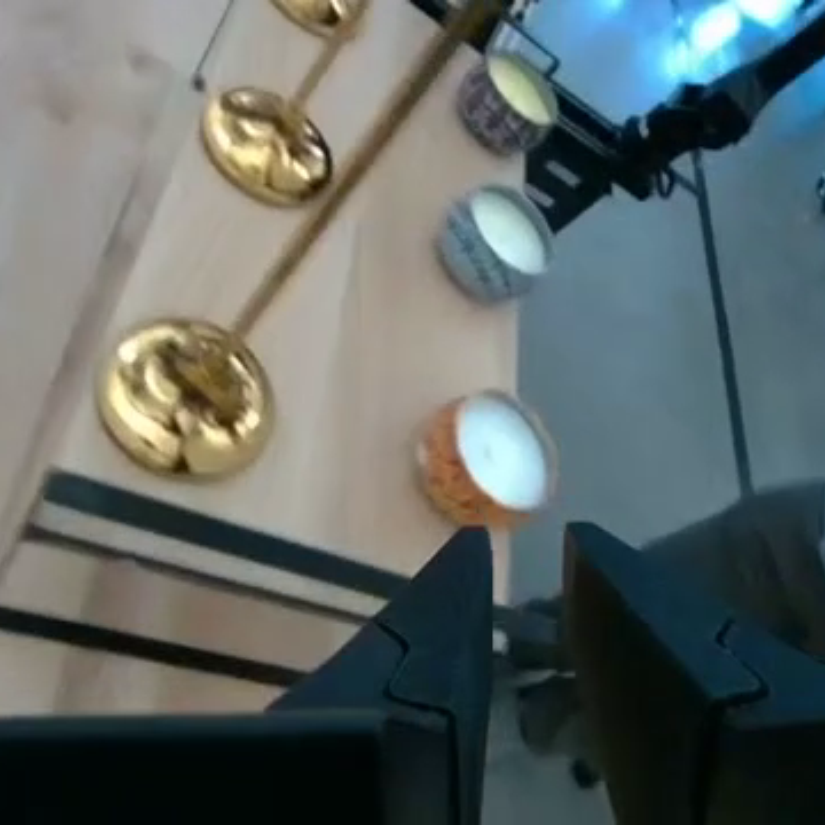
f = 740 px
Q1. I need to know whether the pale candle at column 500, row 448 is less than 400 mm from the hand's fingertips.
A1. yes

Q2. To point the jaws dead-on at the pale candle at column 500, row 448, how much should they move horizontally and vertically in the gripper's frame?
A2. 11 mm to the right and 70 mm down

